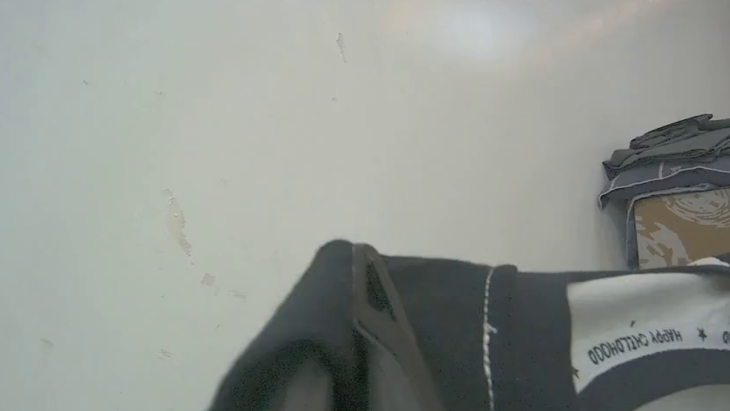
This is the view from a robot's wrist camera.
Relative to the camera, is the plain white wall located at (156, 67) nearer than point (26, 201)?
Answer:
Nope.
